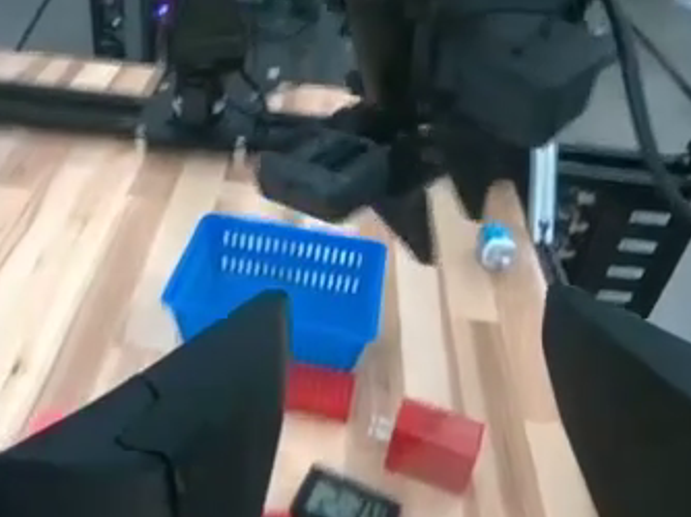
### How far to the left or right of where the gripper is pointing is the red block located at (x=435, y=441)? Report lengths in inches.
1.4 right

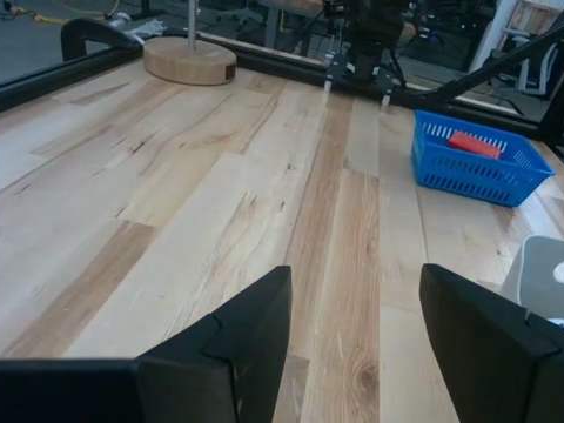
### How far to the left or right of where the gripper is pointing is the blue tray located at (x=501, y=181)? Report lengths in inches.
7.6 right

